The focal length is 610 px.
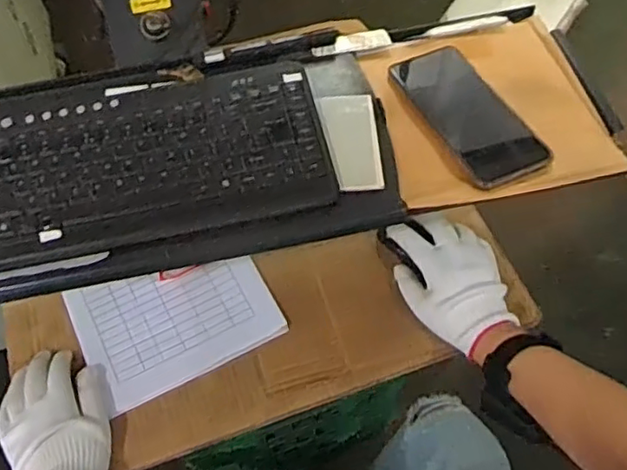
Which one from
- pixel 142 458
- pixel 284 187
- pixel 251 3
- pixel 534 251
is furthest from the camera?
pixel 251 3

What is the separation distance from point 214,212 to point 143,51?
225mm

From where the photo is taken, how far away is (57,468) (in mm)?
567

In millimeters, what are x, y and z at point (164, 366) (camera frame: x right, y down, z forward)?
(-160, 141, 646)

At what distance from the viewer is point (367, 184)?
0.535 m

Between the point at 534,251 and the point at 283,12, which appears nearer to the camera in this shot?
the point at 534,251

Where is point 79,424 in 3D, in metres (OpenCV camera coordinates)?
(-0.230, 0.186, 0.589)

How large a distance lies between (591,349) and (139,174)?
1213 mm

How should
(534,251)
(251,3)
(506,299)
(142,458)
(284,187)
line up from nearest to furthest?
(284,187) → (142,458) → (506,299) → (534,251) → (251,3)

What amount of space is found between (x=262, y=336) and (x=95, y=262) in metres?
0.223

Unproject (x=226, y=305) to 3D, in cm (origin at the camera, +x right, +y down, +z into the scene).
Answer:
(-9.7, 7.9, 68.1)

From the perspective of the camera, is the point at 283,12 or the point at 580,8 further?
the point at 283,12

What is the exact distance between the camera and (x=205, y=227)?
1.681ft

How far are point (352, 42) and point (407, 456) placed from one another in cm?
52.3

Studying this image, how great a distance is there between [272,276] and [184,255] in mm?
200

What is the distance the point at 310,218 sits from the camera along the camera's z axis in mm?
525

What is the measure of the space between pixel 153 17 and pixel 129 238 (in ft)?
0.830

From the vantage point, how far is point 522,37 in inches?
25.04

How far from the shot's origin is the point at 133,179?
1.725ft

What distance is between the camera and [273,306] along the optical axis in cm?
67.7

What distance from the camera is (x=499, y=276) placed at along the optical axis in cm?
66.5

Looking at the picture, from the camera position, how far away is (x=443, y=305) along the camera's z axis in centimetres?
62.8

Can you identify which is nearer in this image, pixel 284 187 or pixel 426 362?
pixel 284 187
